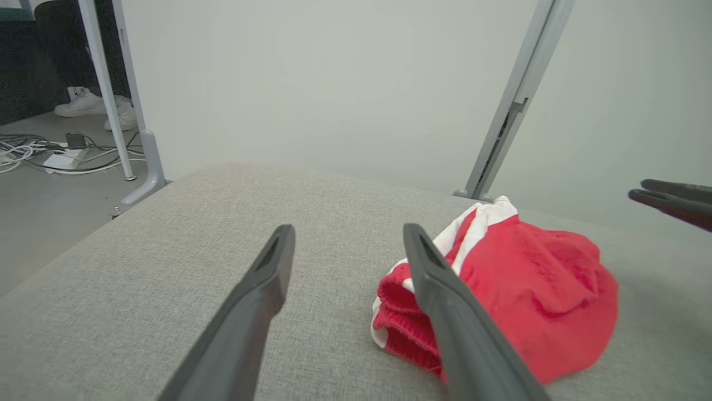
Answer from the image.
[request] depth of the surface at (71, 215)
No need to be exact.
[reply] About 90 cm.
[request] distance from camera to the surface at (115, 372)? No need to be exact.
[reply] About 16 cm.
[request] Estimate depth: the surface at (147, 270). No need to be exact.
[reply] About 24 cm.
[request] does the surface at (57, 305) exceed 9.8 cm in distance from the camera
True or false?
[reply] True.
